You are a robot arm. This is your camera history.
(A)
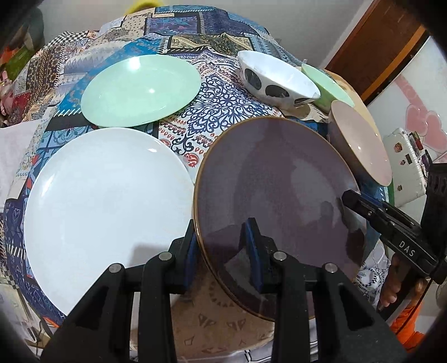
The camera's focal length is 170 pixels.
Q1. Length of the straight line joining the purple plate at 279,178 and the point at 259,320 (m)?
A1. Around 0.133 metres.

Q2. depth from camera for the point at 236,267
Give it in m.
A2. Around 0.103 metres.

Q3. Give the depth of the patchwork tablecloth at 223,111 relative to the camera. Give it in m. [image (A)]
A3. Around 0.187 metres.

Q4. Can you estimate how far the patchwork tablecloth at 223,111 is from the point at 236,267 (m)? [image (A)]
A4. Around 0.161 metres.

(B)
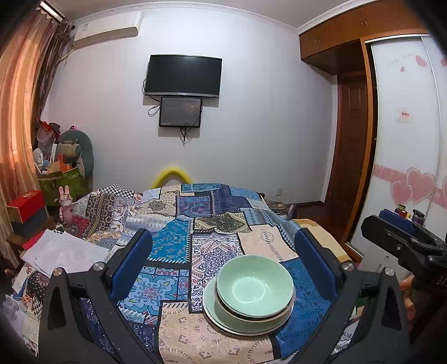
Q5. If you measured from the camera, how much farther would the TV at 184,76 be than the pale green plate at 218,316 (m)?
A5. Around 1.126 metres.

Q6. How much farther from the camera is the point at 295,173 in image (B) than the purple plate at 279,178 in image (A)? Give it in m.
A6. 1.902 metres.

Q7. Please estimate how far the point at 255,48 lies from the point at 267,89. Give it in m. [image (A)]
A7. Around 0.322 metres.

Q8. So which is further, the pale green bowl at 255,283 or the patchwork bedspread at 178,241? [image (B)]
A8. The patchwork bedspread.

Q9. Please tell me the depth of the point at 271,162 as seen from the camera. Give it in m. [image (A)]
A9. Around 0.161 metres.

